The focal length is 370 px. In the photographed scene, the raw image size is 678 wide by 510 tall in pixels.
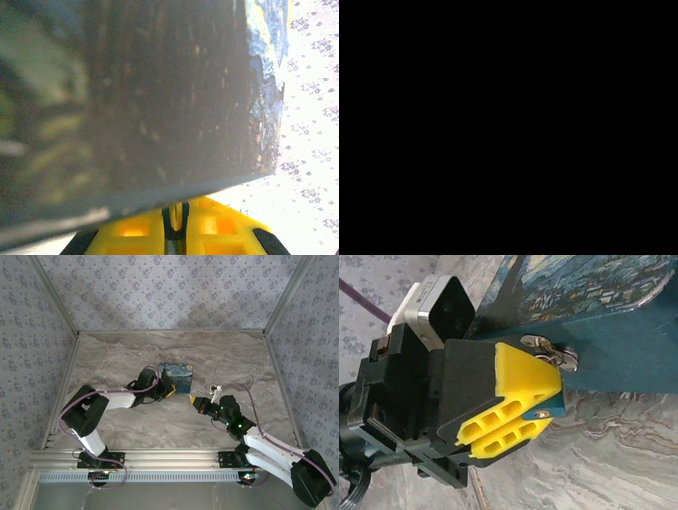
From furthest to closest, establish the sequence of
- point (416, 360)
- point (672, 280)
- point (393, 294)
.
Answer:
point (393, 294) > point (416, 360) > point (672, 280)

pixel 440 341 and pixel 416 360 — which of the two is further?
pixel 440 341

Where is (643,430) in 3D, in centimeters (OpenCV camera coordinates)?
(8.5, 3.0, 23.0)

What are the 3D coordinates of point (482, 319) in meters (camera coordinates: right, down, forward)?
(-0.018, -0.045, 0.266)

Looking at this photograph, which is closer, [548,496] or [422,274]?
[548,496]

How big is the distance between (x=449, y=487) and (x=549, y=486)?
0.165m

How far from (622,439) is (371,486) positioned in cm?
53.3

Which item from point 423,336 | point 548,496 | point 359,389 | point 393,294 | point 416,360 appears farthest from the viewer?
point 393,294

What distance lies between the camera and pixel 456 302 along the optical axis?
0.259m

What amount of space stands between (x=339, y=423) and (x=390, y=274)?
68.6 centimetres

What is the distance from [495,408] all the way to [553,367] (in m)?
0.043

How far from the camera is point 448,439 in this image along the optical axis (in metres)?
0.192

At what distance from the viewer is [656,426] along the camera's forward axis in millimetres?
224

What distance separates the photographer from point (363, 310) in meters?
0.783

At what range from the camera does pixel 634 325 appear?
152 millimetres

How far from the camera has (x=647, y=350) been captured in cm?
16.7

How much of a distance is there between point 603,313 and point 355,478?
0.172 metres

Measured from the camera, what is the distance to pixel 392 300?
0.823 meters

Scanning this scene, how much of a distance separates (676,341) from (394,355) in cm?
13.9

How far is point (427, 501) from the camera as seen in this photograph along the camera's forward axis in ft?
1.432

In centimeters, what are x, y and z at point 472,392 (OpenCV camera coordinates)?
(-1.8, 0.5, 18.9)

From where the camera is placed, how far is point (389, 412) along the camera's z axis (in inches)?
7.65

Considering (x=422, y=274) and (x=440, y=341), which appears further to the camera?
(x=422, y=274)
